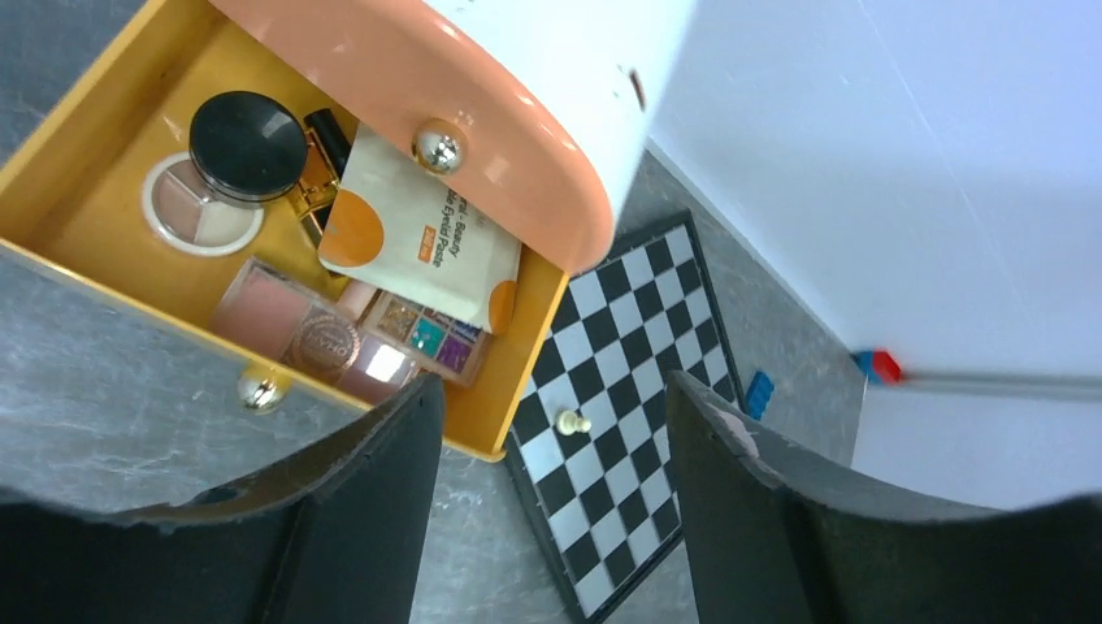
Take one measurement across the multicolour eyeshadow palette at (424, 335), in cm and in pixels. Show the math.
Actual size ≈ 2.9 cm
Endpoints: (415, 358), (436, 310)
Size in the image = sqrt((436 - 415)^2 + (358 - 310)^2) = 52 px
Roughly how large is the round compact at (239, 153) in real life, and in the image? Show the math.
Actual size ≈ 4.8 cm
Endpoints: (209, 184), (285, 108)
Size in the image = sqrt((285 - 209)^2 + (184 - 108)^2) = 107 px
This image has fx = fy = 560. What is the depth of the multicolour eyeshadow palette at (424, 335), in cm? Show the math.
Distance from the camera = focal length * actual size / size in the image = 560 * 2.9 / 52 = 31.2 cm
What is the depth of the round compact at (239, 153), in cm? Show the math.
Distance from the camera = focal length * actual size / size in the image = 560 * 4.8 / 107 = 25.1 cm
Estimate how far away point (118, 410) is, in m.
0.326
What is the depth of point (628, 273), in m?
0.555
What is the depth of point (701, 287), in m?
0.625
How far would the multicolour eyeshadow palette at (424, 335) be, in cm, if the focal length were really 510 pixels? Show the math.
Distance from the camera = focal length * actual size / size in the image = 510 * 2.9 / 52 = 28.4 cm
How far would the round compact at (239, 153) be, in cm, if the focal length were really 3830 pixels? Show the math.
Distance from the camera = focal length * actual size / size in the image = 3830 * 4.8 / 107 = 171.8 cm
